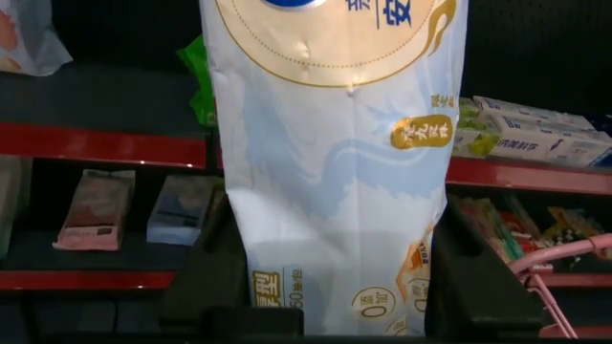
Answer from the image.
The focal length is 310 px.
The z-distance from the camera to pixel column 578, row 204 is 102.0 cm.
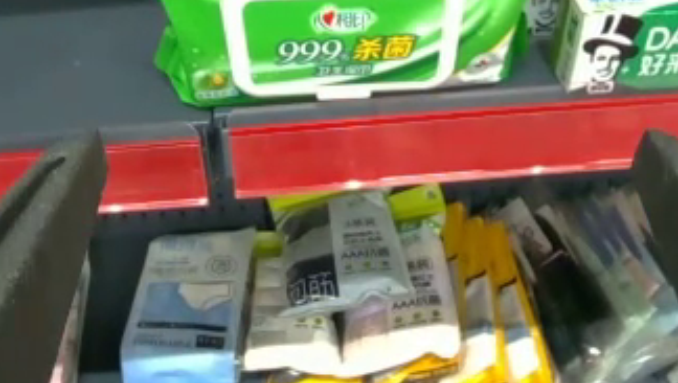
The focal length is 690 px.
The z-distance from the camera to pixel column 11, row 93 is 41.0 cm.
